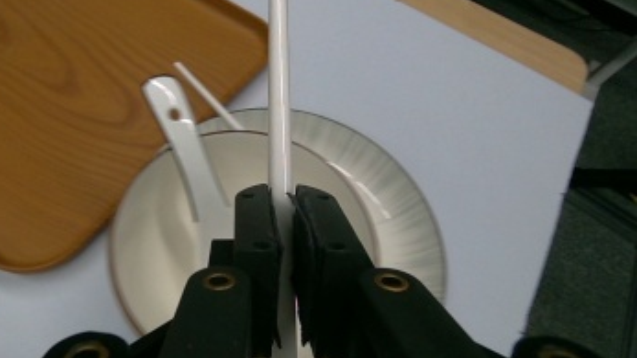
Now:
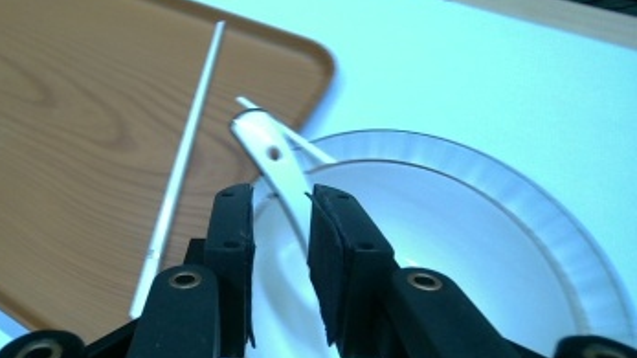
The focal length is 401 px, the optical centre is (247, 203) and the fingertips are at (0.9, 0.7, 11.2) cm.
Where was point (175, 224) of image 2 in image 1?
[109, 169]
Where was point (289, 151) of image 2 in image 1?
[189, 114]
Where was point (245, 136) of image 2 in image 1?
[153, 96]
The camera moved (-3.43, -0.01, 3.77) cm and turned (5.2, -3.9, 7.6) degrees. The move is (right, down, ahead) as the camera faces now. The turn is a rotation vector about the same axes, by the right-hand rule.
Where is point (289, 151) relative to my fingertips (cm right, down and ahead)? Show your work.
Match in image 1: (189, 114)
Lens distortion: small
With the camera's turn undone = (189, 114) rotated by (-5.2, 3.9, -7.6) degrees = (209, 158)
Parallax in x = 209 - 289 = -80 px
Pixels from centre = 209 - 247 = -38 px
Depth = (focal length * move right - pixels from centre * move ahead) / parallax = (401 * (-3.43) - (-38) * 3.77) / (-80) = (-1375.43 - (-143.26)) / (-80) = -1232.17 / (-80) = 15.4 cm
Right of the camera = (x - centre x) * depth / focal length = (289 - 247) * 15.4 / 401 = 1.6 cm
Down from the camera = (y - centre y) * depth / focal length = (151 - 203) * 15.4 / 401 = -2.0 cm
Offset = (right, down, depth) - fingertips = (1.6, -2.0, 15.4) - (0.9, 0.7, 11.2) = (0.7, -2.7, 4.2) cm
Between the fingers? no
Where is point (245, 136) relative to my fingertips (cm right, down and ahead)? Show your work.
Match in image 1: (153, 96)
Lens distortion: small
With the camera's turn undone = (153, 96) rotated by (-5.2, 3.9, -7.6) degrees = (172, 146)
Parallax in x = 172 - 245 = -73 px
Pixels from centre = 172 - 247 = -75 px
Depth = (focal length * move right - pixels from centre * move ahead) / parallax = (401 * (-3.43) - (-75) * 3.77) / (-73) = (-1375.43 - (-282.75)) / (-73) = -1092.68 / (-73) = 15.0 cm
Right of the camera = (x - centre x) * depth / focal length = (245 - 247) * 15.0 / 401 = -0.1 cm
Down from the camera = (y - centre y) * depth / focal length = (136 - 203) * 15.0 / 401 = -2.5 cm
Offset = (right, down, depth) - fingertips = (-0.1, -2.5, 15.0) - (0.9, 0.7, 11.2) = (-1.0, -3.2, 3.8) cm
Between the fingers? no
